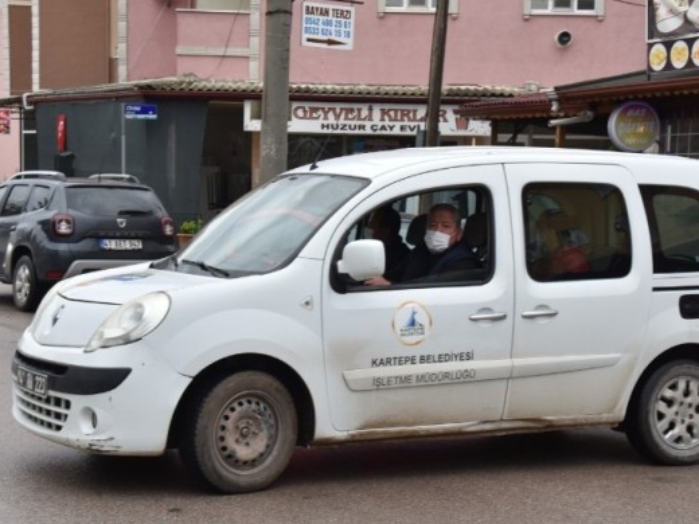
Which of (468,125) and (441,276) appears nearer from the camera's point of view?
(441,276)

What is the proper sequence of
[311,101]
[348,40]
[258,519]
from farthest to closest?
[311,101]
[348,40]
[258,519]

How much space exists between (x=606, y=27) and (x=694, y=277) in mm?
22111

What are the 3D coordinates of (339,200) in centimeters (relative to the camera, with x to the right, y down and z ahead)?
(-5, -32, 710)

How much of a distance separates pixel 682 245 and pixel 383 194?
1.92m

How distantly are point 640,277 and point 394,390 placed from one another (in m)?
1.65

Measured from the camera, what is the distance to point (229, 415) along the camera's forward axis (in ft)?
21.9

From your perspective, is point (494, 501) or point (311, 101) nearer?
point (494, 501)

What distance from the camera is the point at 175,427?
6705 millimetres

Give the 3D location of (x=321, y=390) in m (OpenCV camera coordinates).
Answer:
(-0.14, 0.65, 6.83)

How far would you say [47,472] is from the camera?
7.14 m

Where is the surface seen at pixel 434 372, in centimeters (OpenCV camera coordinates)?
(45, 58, 704)

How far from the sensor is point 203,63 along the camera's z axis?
29808 mm

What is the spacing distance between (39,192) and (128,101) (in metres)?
12.9

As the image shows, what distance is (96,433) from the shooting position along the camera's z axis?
6.55 metres

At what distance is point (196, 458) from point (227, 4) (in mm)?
24920

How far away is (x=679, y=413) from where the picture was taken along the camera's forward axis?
780 centimetres

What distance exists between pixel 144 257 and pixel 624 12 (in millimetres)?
16373

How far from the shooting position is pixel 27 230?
15.8m

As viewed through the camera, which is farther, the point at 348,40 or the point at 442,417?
the point at 348,40

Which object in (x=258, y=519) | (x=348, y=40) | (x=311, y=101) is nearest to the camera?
(x=258, y=519)

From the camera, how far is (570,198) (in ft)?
24.6

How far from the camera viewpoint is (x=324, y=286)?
6831 mm
